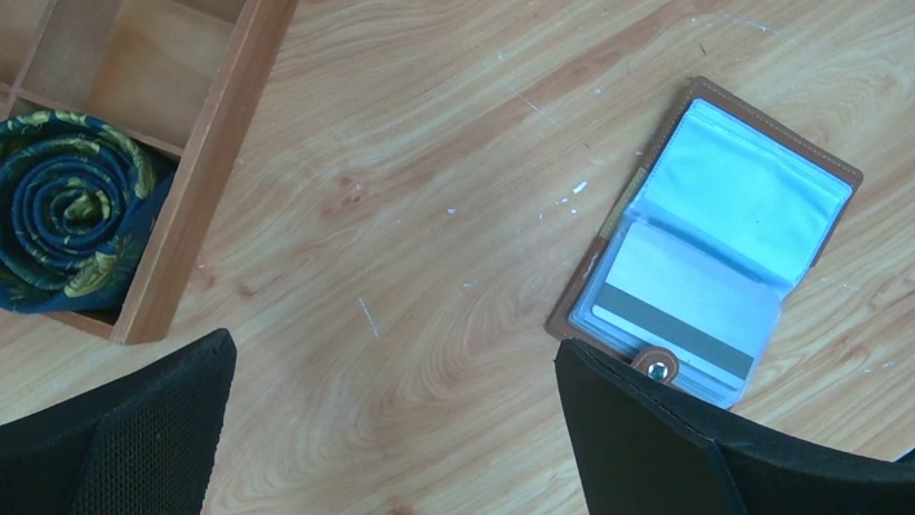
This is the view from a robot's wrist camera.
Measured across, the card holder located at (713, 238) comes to 9.9 centimeters.
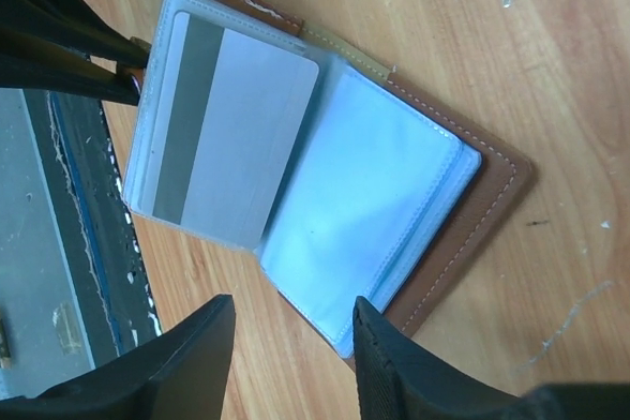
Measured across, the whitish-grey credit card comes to 5.3 centimeters.
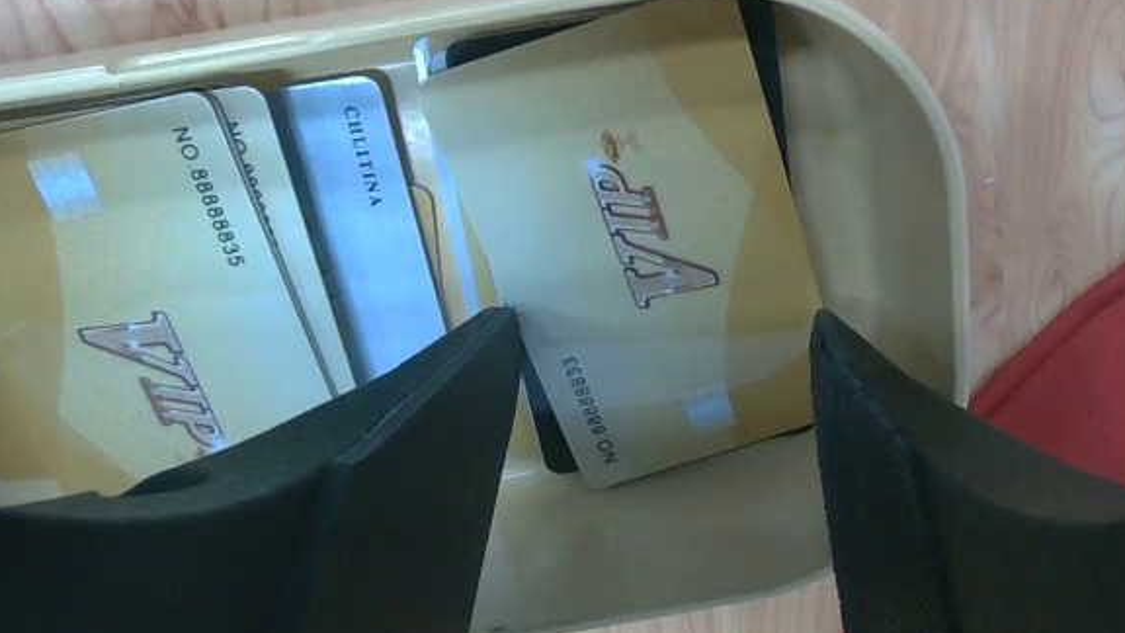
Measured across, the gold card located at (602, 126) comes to 5.4 centimeters.
